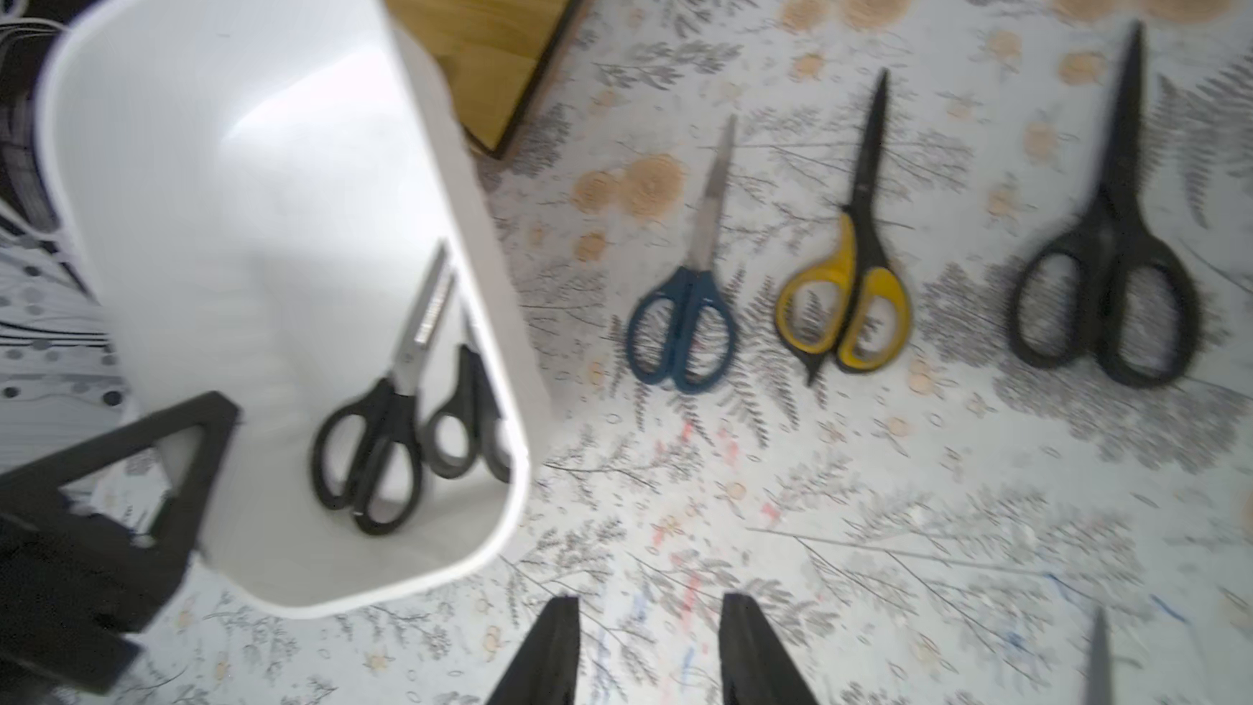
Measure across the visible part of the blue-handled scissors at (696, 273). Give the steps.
Physical size ≈ 16.5 cm
Edges: (671, 378), (734, 116)
Size in pixels = sqrt((734 - 671)^2 + (378 - 116)^2) = 269 px
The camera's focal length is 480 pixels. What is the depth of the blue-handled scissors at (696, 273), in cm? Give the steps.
Distance from the camera = focal length * physical size / size in pixels = 480 * 16.5 / 269 = 29.4 cm
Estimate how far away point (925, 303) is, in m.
0.26
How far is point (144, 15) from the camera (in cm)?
20.2
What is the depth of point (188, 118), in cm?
23.8
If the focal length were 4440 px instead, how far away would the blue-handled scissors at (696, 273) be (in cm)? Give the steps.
Distance from the camera = focal length * physical size / size in pixels = 4440 * 16.5 / 269 = 272.3 cm
